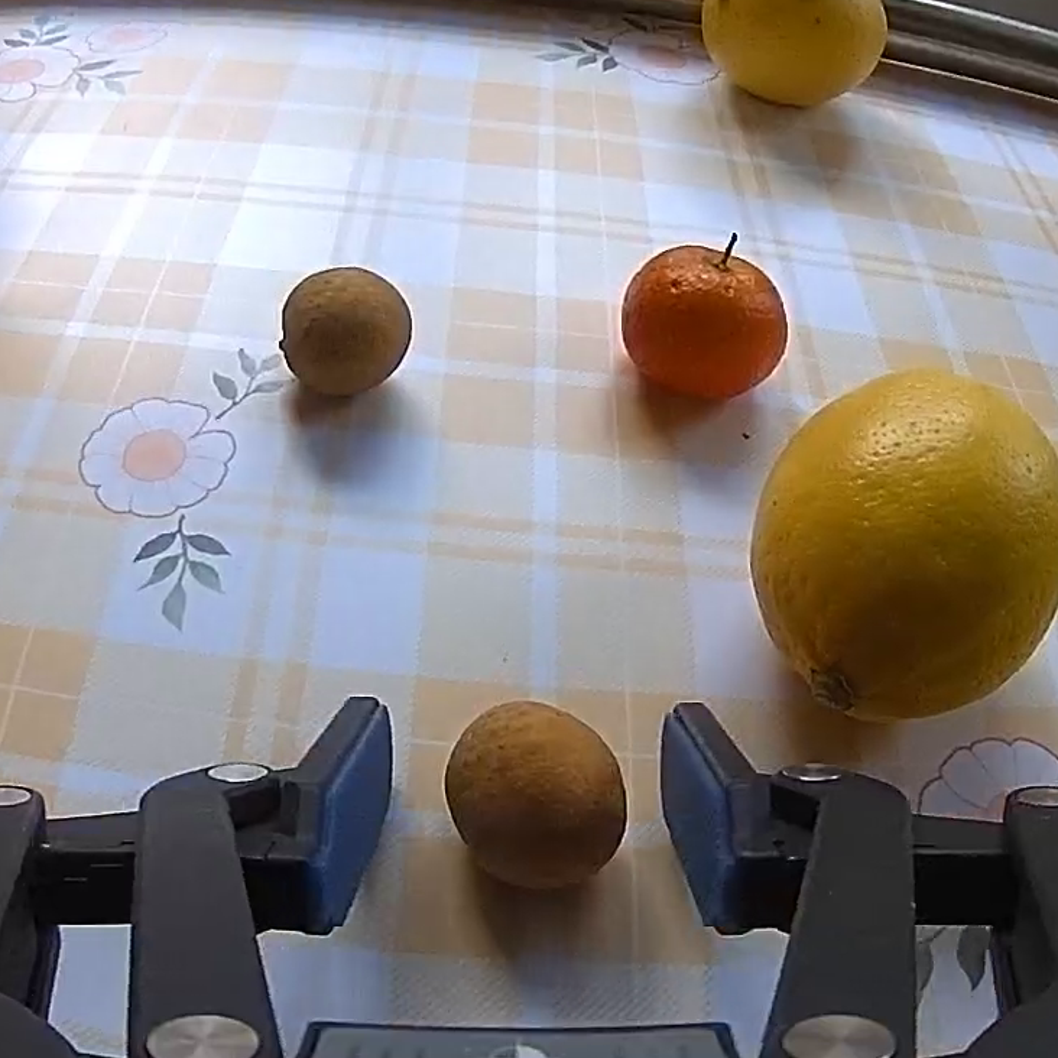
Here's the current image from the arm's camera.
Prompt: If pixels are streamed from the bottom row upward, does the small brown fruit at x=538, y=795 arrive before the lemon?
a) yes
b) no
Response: a) yes

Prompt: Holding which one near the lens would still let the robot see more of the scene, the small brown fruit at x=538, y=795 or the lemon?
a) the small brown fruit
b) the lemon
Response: a) the small brown fruit

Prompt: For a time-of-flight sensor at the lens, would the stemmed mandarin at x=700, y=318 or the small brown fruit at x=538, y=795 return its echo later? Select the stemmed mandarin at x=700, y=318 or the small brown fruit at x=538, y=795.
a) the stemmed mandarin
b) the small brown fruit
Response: a) the stemmed mandarin

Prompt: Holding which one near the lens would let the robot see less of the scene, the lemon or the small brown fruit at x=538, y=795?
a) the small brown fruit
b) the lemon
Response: b) the lemon

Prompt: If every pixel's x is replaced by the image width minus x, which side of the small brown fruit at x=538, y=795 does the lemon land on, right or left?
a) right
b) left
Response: b) left

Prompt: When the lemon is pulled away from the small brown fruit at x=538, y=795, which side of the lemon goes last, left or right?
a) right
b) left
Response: b) left

